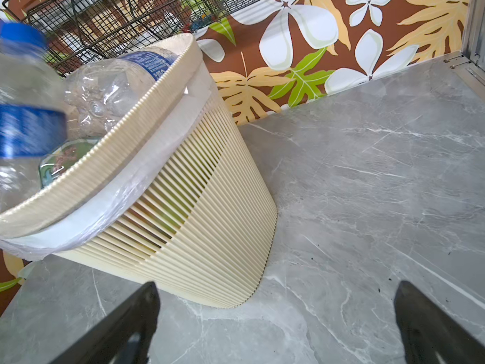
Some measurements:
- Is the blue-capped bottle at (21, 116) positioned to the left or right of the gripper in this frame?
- Should be left.
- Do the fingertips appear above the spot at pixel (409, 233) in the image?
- No.
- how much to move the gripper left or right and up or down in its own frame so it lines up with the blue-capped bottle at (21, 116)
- Go 0.17 meters to the left and 0.04 meters up.
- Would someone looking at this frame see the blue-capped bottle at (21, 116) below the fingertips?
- No.
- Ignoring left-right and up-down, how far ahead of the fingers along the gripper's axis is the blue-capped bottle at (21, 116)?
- Roughly 0.10 meters.
